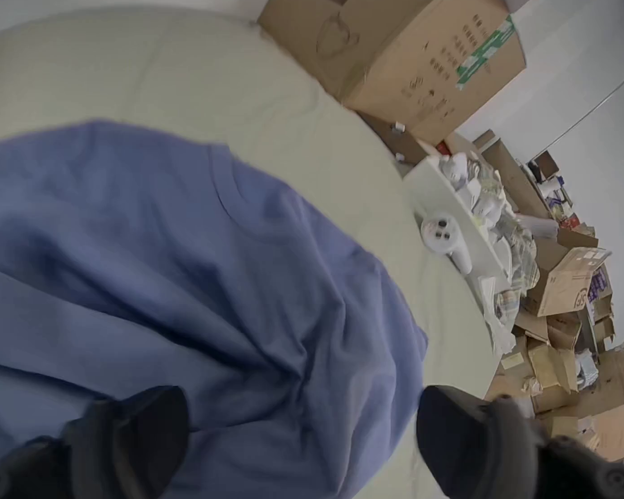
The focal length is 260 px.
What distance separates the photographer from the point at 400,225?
1.177ft

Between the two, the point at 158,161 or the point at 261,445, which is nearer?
the point at 261,445

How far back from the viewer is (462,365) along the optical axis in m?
0.28

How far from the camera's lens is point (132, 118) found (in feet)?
0.67

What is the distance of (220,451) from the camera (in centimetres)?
10.4

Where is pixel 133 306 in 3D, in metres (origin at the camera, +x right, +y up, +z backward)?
(-0.104, -0.031, -0.122)

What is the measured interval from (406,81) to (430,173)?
26.5cm

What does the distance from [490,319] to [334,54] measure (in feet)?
2.11

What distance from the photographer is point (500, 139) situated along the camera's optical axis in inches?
44.55

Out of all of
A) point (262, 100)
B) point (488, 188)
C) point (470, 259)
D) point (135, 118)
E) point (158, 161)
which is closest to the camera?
point (158, 161)

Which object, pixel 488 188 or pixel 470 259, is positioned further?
pixel 488 188

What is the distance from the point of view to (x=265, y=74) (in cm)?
40.4

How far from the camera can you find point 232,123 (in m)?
0.28

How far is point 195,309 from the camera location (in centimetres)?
13.7

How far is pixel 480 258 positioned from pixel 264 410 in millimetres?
438

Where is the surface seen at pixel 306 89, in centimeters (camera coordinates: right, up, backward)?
(-0.8, 32.0, -45.3)

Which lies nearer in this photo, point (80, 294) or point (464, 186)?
point (80, 294)

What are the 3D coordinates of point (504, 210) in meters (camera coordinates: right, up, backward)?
(0.504, 0.116, -0.552)

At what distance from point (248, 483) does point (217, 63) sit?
20.79 inches

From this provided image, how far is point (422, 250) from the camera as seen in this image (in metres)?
0.36

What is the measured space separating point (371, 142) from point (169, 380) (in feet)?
1.64

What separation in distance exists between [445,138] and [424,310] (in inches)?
31.93

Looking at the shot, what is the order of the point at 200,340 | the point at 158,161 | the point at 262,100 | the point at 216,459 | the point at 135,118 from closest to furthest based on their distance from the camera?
the point at 216,459 < the point at 200,340 < the point at 158,161 < the point at 135,118 < the point at 262,100
